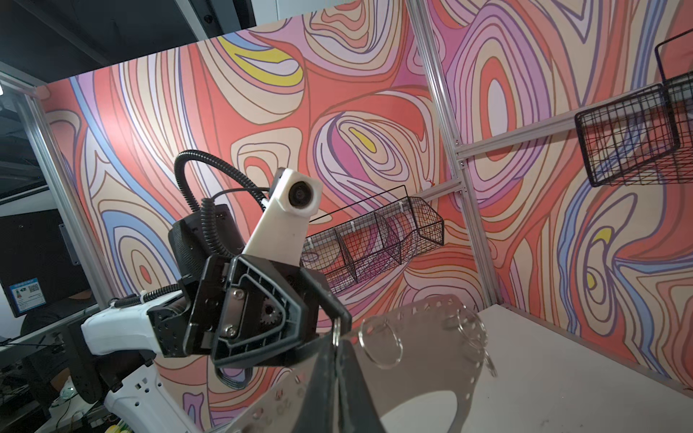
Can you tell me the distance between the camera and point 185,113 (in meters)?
0.646

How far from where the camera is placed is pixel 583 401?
1.411 feet

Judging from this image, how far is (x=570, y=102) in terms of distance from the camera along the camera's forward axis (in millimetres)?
457

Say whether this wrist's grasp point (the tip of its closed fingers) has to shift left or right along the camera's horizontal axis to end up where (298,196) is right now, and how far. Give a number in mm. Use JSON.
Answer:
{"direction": "left", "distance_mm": 27}

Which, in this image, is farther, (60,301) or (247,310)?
(60,301)

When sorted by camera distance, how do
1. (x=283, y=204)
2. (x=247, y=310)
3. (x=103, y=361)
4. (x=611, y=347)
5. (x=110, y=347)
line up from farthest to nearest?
(x=611, y=347) → (x=103, y=361) → (x=110, y=347) → (x=283, y=204) → (x=247, y=310)

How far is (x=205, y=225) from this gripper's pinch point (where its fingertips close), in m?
0.186

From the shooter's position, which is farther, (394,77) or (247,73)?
(394,77)

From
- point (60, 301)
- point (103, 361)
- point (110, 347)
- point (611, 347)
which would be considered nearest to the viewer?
point (110, 347)

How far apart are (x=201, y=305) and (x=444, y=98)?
2.655 ft

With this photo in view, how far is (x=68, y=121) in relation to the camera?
0.606m

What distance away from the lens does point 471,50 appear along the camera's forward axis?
617 millimetres

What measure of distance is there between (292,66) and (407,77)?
1.136 feet

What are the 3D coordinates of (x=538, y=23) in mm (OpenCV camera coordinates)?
(399, -349, 468)

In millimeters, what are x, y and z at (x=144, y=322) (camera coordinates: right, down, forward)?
(-223, 119, 287)

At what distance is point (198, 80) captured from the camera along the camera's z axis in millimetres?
647

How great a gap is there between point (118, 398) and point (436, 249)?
30.83 inches

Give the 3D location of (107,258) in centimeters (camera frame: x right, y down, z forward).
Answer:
(-58.6, 10.4, 62.9)

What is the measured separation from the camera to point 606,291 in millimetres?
492

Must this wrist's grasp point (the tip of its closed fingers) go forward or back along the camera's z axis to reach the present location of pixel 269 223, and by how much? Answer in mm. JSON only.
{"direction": "forward", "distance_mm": 101}

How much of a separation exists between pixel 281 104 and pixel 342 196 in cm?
29.8

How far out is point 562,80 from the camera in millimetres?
458

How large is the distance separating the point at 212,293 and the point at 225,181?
1.793 ft

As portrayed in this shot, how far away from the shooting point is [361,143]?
2.365 feet

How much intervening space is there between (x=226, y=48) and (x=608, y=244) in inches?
38.12

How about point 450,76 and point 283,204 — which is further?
point 450,76

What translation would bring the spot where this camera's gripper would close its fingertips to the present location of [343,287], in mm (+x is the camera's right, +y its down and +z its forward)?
(32, 150, 633)
